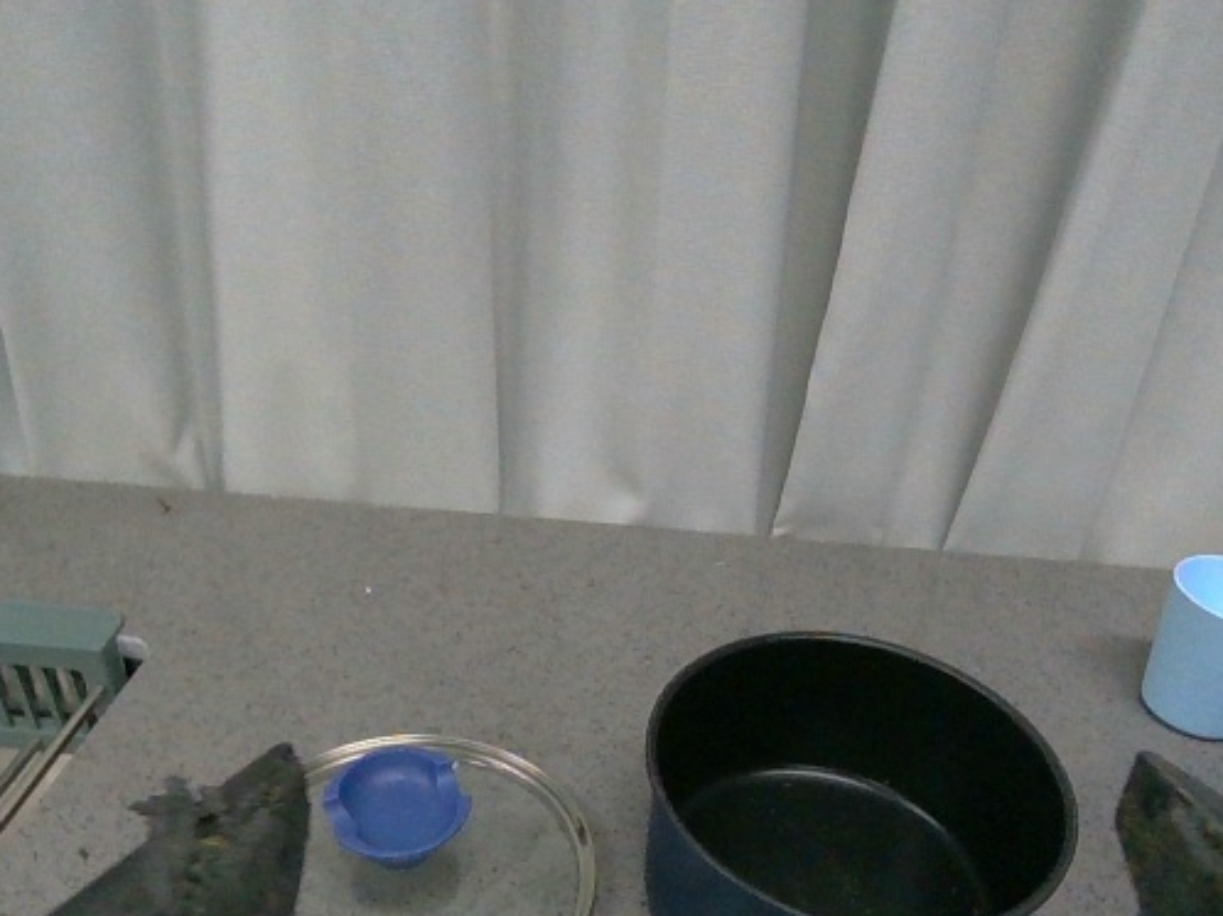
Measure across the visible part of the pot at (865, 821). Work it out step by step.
True size ~ 14.9 cm
Edge pixels: (650, 903), (1038, 905)
Size in the image = sqrt((1038 - 650)**2 + (905 - 903)**2) = 388 px
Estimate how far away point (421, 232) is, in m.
0.604
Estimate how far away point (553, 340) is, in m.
0.652
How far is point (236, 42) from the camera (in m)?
0.556
